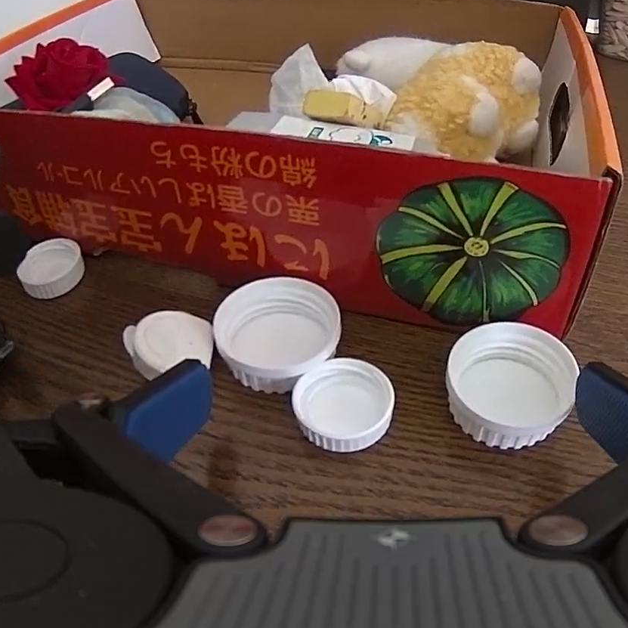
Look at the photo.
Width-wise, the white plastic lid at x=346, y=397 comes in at 2.9 cm.
